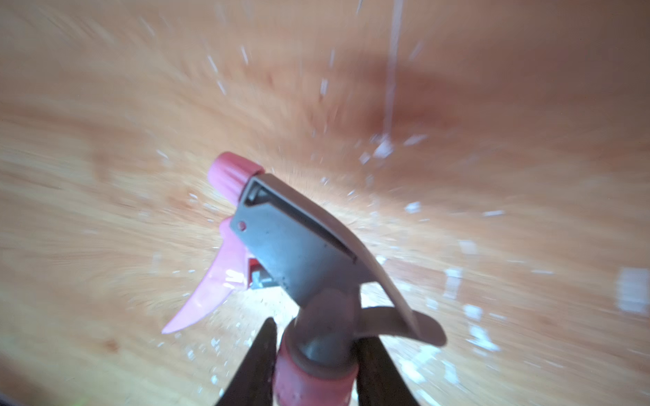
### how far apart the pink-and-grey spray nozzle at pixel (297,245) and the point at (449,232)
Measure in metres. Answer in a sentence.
The 3D distance between the pink-and-grey spray nozzle at pixel (297,245) and the point at (449,232) comes to 0.139 metres.

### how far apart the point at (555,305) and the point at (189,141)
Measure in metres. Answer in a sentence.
The 3D distance between the point at (555,305) and the point at (189,141) comes to 0.303 metres.

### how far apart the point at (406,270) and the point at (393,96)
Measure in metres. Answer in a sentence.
The 3D distance between the point at (406,270) and the point at (393,96) comes to 0.122 metres.

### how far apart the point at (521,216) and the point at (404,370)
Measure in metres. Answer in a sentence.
The 3D distance between the point at (521,216) and the point at (404,370) comes to 0.140 metres.

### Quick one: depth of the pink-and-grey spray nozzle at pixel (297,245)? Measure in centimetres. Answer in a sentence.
The depth of the pink-and-grey spray nozzle at pixel (297,245) is 7.8 centimetres.

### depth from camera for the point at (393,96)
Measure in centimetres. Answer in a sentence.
From where the picture was taken, the point at (393,96) is about 16.9 centimetres away.

